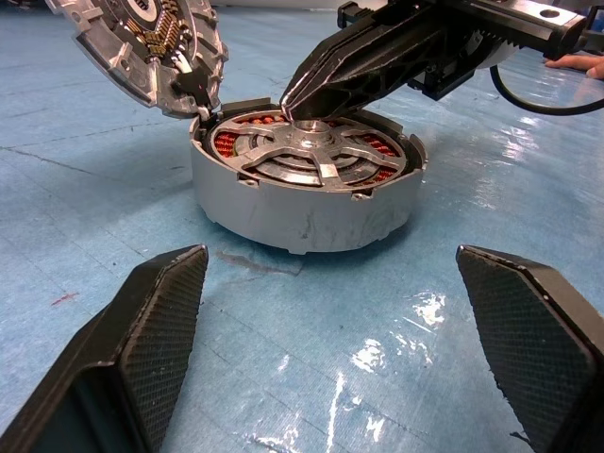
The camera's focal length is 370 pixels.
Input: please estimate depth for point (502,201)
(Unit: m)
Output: 0.197 m
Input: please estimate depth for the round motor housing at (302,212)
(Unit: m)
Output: 0.116 m
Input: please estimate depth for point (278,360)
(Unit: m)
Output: 0.102 m
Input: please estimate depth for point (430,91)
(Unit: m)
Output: 0.174 m
